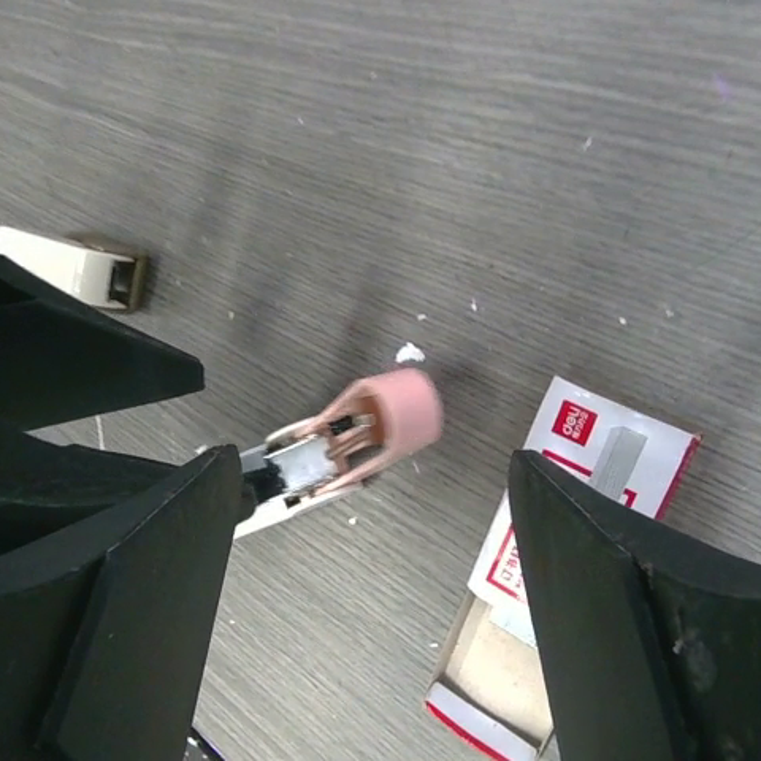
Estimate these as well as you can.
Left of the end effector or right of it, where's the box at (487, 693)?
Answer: right
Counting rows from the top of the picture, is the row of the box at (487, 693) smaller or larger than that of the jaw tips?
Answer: larger
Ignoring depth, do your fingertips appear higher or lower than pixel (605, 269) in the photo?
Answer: lower
